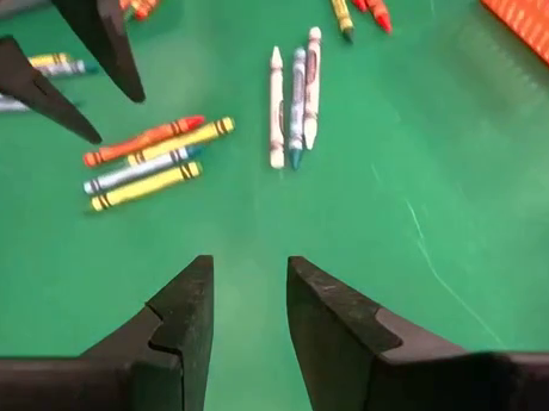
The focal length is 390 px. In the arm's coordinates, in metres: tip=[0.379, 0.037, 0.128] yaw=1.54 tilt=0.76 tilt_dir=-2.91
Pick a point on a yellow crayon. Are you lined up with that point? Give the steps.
Yellow crayon: pixel (184, 172)
Going straight down, the gripper lands at: (292, 319)
Gap right in the image ≈ -0.066 m
Gap up in the image ≈ 0.098 m
Image right, in the arm's axes = (cos(yaw), sin(yaw)) = (cos(1.54), sin(1.54)) = (0.031, 1.000)
Image up, in the arm's axes = (-sin(yaw), cos(yaw)) = (-1.000, 0.031)
Move = gap right × image right + gap up × image up = -0.066 × (0.031, 1.000) + 0.098 × (-1.000, 0.031) = (-0.100, -0.063) m
Goal = tip + move = (0.379, 0.037) + (-0.100, -0.063) = (0.279, -0.026) m
Distance to move = √((-0.100)² + (-0.063)²) = 0.118 m
Lined up (within 0.02 m)? 0.118 ≥ 0.02, so no
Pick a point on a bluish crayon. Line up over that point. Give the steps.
Bluish crayon: pixel (125, 174)
Going straight down, the gripper lands at: (292, 319)
Gap right in the image ≈ -0.109 m
Gap up in the image ≈ 0.100 m
Image right, in the arm's axes = (cos(yaw), sin(yaw)) = (cos(1.54), sin(1.54)) = (0.031, 1.000)
Image up, in the arm's axes = (-sin(yaw), cos(yaw)) = (-1.000, 0.031)
Move = gap right × image right + gap up × image up = -0.109 × (0.031, 1.000) + 0.100 × (-1.000, 0.031) = (-0.103, -0.106) m
Goal = tip + move = (0.379, 0.037) + (-0.103, -0.106) = (0.276, -0.069) m
Distance to move = √((-0.103)² + (-0.106)²) = 0.148 m
Lined up to begin with (within 0.02 m)? 0.148 ≥ 0.02, so no
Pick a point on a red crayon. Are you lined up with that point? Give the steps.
Red crayon: pixel (166, 131)
Going straight down, the gripper lands at: (292, 319)
Gap right in the image ≈ -0.080 m
Gap up in the image ≈ 0.131 m
Image right, in the arm's axes = (cos(yaw), sin(yaw)) = (cos(1.54), sin(1.54)) = (0.031, 1.000)
Image up, in the arm's axes = (-sin(yaw), cos(yaw)) = (-1.000, 0.031)
Move = gap right × image right + gap up × image up = -0.080 × (0.031, 1.000) + 0.131 × (-1.000, 0.031) = (-0.133, -0.076) m
Goal = tip + move = (0.379, 0.037) + (-0.133, -0.076) = (0.246, -0.039) m
Distance to move = √((-0.133)² + (-0.076)²) = 0.153 m
Lined up (within 0.02 m)? 0.153 ≥ 0.02, so no
